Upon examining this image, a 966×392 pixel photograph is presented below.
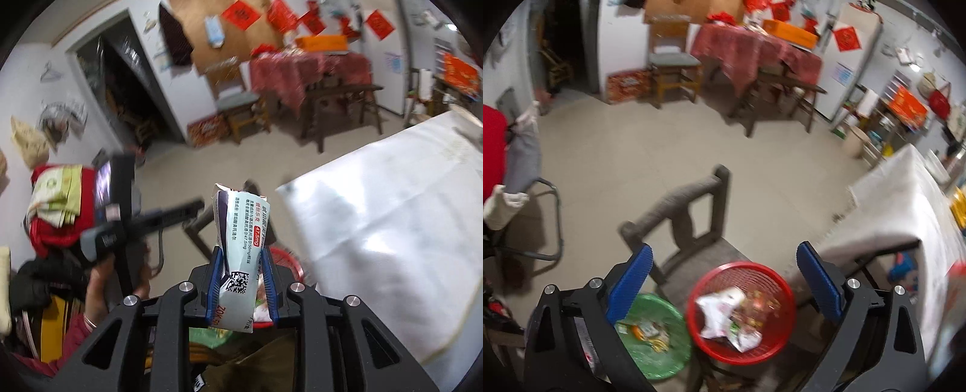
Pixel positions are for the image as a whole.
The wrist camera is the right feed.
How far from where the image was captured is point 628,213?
2.597ft

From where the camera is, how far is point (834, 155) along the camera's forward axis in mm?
1562

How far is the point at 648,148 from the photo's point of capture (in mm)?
1086

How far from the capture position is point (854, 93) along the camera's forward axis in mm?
1773

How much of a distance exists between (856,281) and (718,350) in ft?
1.055

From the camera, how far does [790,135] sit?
1560 millimetres

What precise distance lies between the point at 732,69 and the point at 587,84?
1.917 meters

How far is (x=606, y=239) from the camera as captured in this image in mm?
688

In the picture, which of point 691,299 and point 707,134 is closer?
point 691,299

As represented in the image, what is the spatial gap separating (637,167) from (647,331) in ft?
2.729

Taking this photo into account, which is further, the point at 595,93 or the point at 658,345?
the point at 595,93

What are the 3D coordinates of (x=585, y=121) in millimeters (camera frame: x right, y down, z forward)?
(-1159, -594, 1144)

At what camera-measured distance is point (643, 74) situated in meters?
1.333

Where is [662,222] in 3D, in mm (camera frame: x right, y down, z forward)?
(-111, 52, 313)

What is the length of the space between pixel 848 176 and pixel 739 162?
41.46 inches

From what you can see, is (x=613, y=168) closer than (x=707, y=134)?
Yes

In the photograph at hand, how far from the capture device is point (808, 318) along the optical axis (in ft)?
2.063
